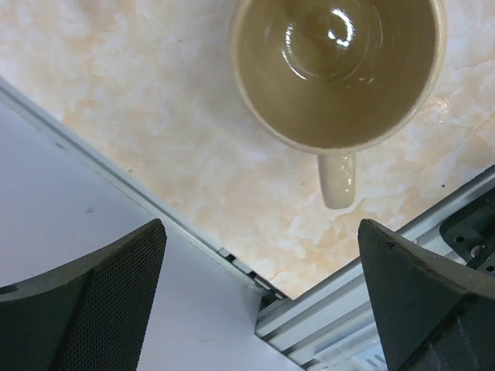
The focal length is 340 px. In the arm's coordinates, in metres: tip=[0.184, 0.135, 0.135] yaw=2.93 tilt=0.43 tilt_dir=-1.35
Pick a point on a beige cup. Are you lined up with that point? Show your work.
Beige cup: pixel (339, 69)
Spot straight below the gripper: (291, 140)
Gap right in the image ~ 0.030 m
Gap up in the image ~ 0.055 m
Image right, in the arm's axes = (cos(yaw), sin(yaw)) = (cos(2.93), sin(2.93)) = (-0.978, 0.210)
Image up, in the arm's axes = (-sin(yaw), cos(yaw)) = (-0.210, -0.978)
Move = gap right * image right + gap up * image up = 0.030 * (-0.978, 0.210) + 0.055 * (-0.210, -0.978) = (-0.041, -0.047) m
Target = tip + move = (0.184, 0.135) + (-0.041, -0.047) = (0.143, 0.088) m
Distance to move = sqrt((-0.041)**2 + (-0.047)**2) = 0.062 m
Lined up (within 0.02 m)? 0.062 >= 0.02, so no
